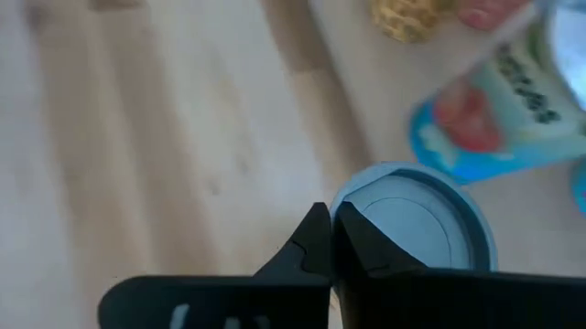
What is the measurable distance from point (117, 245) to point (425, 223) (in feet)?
0.613

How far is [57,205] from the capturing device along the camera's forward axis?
0.191 metres

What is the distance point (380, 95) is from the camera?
0.706ft

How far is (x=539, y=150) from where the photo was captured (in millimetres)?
142

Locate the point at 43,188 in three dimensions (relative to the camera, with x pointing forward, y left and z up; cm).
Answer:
(19.2, 16.6, -1.5)

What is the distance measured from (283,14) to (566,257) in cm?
29.5

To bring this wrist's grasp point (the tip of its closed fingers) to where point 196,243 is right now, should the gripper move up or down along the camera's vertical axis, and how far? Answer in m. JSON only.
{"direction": "down", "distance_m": 0.035}

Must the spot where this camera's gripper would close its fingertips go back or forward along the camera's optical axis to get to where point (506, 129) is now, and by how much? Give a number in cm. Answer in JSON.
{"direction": "forward", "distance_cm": 3.8}

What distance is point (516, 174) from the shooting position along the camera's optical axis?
224mm

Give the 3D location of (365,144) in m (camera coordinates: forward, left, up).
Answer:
(0.250, -0.058, 0.018)

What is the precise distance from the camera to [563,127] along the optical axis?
0.127m

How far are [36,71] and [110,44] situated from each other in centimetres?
5.3

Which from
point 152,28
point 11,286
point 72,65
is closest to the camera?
point 11,286

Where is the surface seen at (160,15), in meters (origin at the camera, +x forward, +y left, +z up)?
(0.242, 0.112, 0.124)

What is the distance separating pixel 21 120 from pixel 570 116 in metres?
0.311

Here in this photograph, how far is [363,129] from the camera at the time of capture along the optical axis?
0.254 metres

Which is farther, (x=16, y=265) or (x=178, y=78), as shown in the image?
(x=178, y=78)

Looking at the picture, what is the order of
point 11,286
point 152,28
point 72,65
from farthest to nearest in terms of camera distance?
point 152,28 > point 72,65 > point 11,286

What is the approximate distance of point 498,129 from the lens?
0.151 metres

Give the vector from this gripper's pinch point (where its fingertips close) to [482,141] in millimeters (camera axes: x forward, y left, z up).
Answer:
(52, -91, 32)

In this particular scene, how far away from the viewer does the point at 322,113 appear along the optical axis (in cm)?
25.0

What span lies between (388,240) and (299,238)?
0.072 feet

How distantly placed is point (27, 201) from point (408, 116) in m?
0.262

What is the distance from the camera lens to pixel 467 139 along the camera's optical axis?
0.559ft

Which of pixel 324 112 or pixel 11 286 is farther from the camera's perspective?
pixel 324 112

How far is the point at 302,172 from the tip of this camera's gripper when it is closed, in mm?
125

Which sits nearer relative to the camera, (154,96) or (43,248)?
(43,248)
